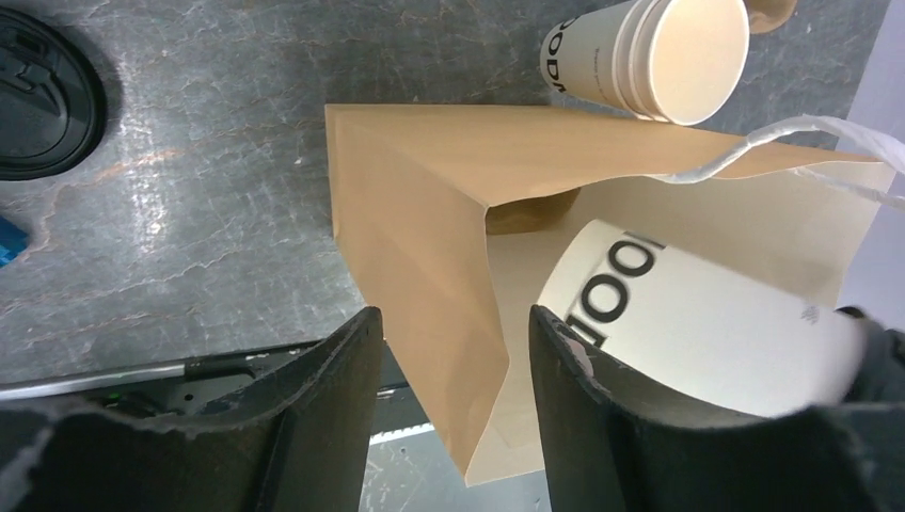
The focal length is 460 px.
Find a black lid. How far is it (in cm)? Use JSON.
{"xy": [51, 90], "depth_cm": 26.0}
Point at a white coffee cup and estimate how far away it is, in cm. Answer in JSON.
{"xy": [756, 351], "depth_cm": 15.6}
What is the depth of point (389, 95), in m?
0.367
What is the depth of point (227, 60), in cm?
31.3
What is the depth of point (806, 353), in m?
0.153
